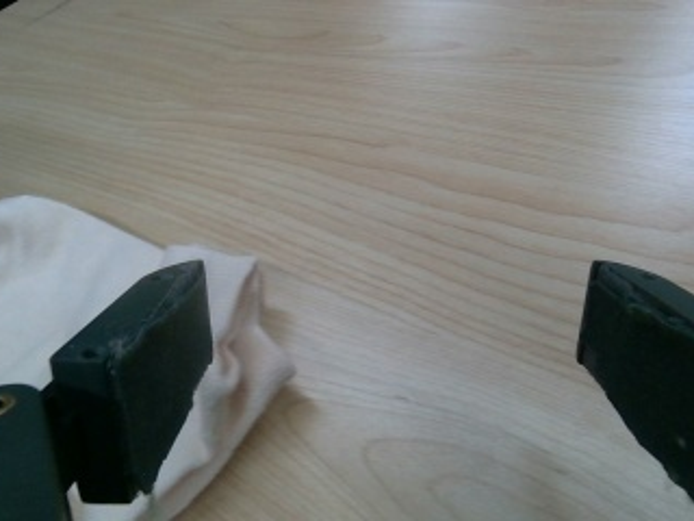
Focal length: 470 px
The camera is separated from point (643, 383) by 0.077 meters.
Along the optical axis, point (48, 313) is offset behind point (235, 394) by 0.050 meters.
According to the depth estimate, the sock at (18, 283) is 0.215 meters from the camera.
